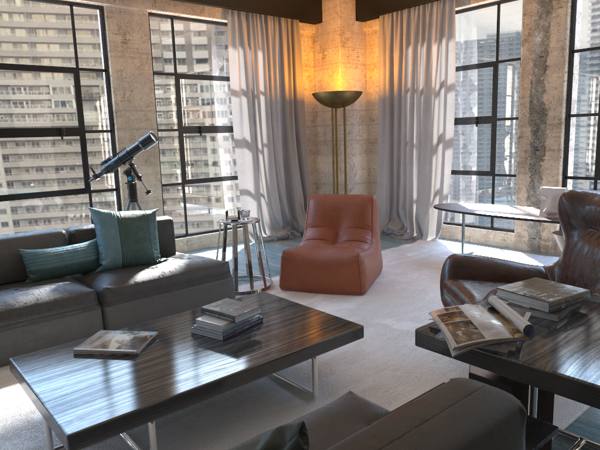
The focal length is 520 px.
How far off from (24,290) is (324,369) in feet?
6.58

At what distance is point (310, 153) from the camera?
732 centimetres

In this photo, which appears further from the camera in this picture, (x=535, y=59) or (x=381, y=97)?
(x=381, y=97)

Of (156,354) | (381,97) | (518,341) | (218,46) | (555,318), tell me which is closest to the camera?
(518,341)

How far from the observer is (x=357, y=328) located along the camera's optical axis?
271 centimetres

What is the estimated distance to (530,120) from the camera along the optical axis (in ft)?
18.0

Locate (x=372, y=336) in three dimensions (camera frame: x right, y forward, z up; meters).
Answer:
(0.47, 3.38, -0.73)

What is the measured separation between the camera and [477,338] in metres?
1.74

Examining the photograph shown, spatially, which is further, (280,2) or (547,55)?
(280,2)

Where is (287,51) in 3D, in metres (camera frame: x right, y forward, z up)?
(-0.16, 6.74, 2.25)

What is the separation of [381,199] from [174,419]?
16.2 feet

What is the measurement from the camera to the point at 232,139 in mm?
6549

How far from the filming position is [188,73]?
6060 mm

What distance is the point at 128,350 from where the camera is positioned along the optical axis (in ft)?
8.06

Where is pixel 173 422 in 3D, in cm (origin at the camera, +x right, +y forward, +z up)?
(-59, 243, -92)

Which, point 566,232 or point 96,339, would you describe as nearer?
point 96,339

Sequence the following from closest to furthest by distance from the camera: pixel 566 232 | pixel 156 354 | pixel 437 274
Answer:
1. pixel 156 354
2. pixel 566 232
3. pixel 437 274

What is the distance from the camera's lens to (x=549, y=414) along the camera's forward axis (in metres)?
2.02

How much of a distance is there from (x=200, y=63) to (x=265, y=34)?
90cm

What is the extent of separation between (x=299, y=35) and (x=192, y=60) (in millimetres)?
1547

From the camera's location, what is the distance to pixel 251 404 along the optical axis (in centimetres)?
258

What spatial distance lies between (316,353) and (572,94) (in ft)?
13.9

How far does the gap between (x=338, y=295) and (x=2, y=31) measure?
392 centimetres
